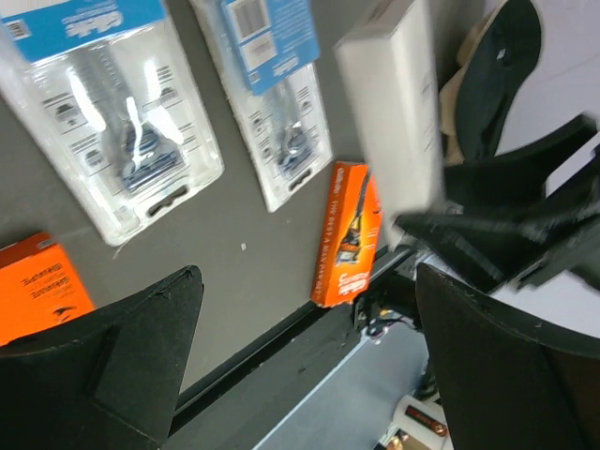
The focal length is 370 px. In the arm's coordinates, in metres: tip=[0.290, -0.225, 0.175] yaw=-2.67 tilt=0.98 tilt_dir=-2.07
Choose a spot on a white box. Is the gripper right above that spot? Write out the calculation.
White box: at (384, 55)
Spot straight below the gripper: (127, 199)
Error right in the image ≈ 0.074 m
Error up in the image ≈ 0.083 m
Image right, in the arm's axes = (cos(yaw), sin(yaw)) = (cos(-2.67), sin(-2.67)) = (-0.891, -0.454)
Image up, in the arm's axes = (-sin(yaw), cos(yaw)) = (0.454, -0.891)
Move = error right · image right + error up · image up = 0.074 · (-0.891, -0.454) + 0.083 · (0.454, -0.891) = (-0.028, -0.108) m
Target = tip + move = (0.290, -0.225) + (-0.028, -0.108) = (0.262, -0.333) m
Length of the move = √((-0.028)² + (-0.108)²) = 0.112 m
Lined up (within 0.02 m)? 0.112 ≥ 0.02, so no
